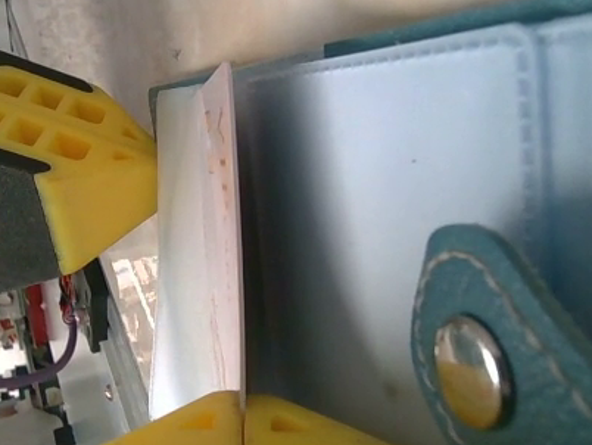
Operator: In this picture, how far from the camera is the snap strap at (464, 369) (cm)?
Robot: 6
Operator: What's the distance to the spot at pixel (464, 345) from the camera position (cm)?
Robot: 6
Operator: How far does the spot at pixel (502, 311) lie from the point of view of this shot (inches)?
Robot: 2
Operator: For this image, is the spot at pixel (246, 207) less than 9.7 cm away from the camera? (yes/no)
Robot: no
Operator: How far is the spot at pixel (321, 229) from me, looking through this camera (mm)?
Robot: 98
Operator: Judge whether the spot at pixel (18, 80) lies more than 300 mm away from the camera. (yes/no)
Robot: no
